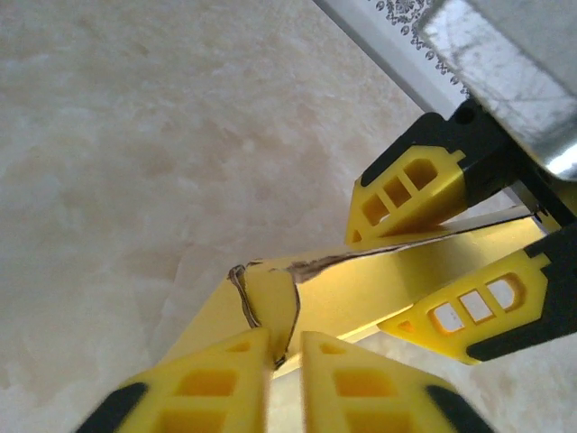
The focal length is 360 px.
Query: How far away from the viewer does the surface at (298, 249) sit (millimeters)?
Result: About 294 millimeters.
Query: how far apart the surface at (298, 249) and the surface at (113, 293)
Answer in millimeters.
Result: About 144 millimeters.
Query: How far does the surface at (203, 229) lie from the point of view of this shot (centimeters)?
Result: About 25.9 centimeters.
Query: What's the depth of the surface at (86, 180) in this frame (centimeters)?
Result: About 23.3 centimeters.
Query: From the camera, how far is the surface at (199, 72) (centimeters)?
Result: About 34.4 centimeters.
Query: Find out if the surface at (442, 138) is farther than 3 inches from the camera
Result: Yes.
